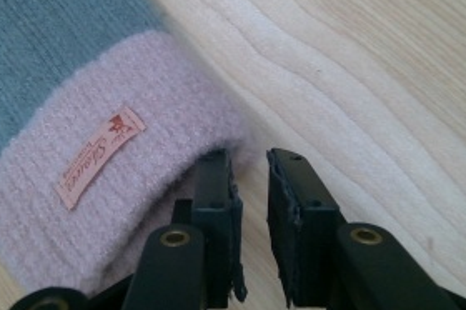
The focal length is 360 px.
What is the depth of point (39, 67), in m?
0.134
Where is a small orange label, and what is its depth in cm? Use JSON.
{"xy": [99, 155], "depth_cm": 10.0}
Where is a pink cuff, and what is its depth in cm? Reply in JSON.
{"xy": [117, 204], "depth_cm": 9.7}
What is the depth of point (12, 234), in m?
0.102
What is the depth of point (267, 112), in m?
0.141
